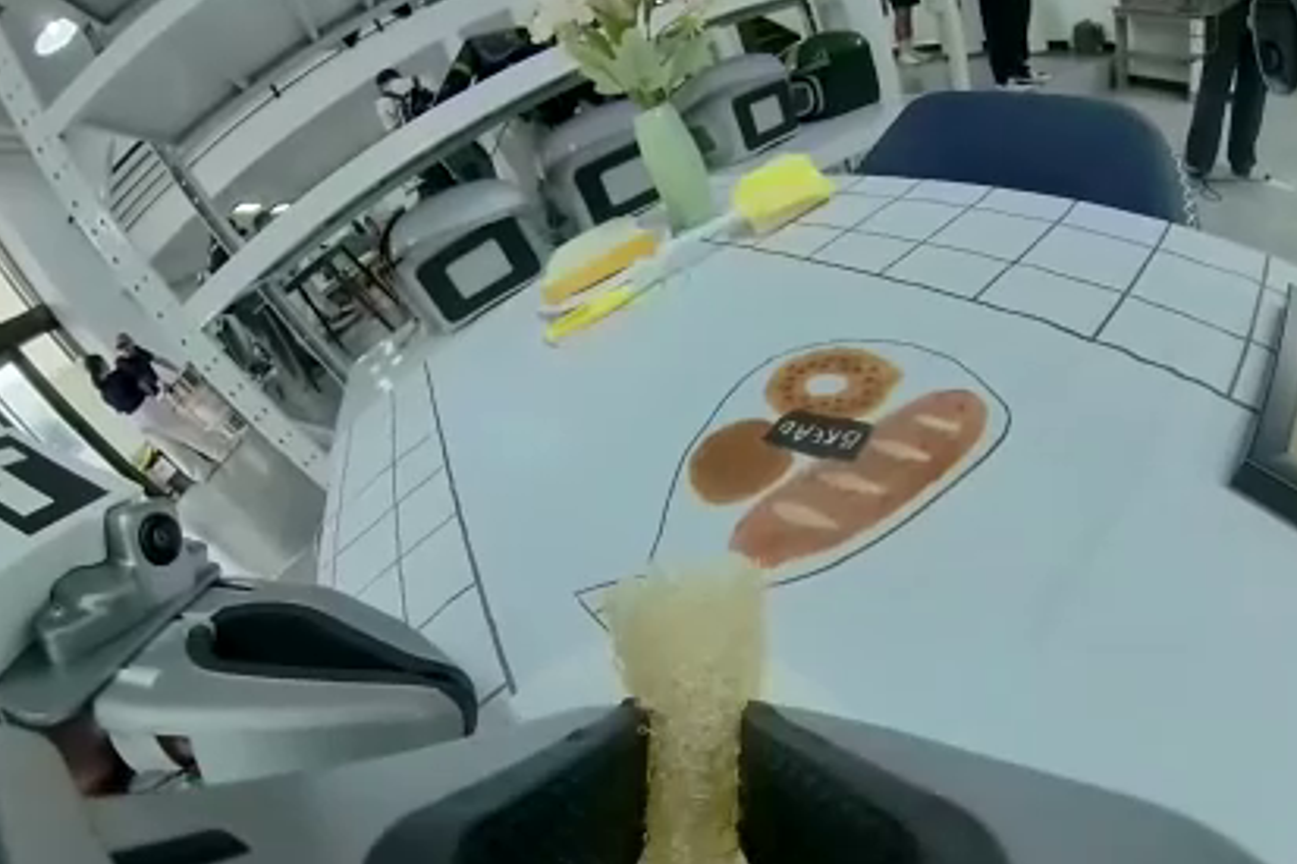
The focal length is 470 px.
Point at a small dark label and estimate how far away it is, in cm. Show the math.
Location: (799, 432)
Edges: (771, 427), (864, 443)
Size in pixels = √((864 − 771)² + (443 − 427)²) = 94 px
Physical size ≈ 4.5 cm
Depth = focal length × physical size / size in pixels = 470 × 4.5 / 94 = 22.5 cm
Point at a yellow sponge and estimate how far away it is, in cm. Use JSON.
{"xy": [786, 186], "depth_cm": 38.0}
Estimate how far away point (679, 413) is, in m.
0.264
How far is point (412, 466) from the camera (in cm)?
35.7
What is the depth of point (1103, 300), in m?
0.197
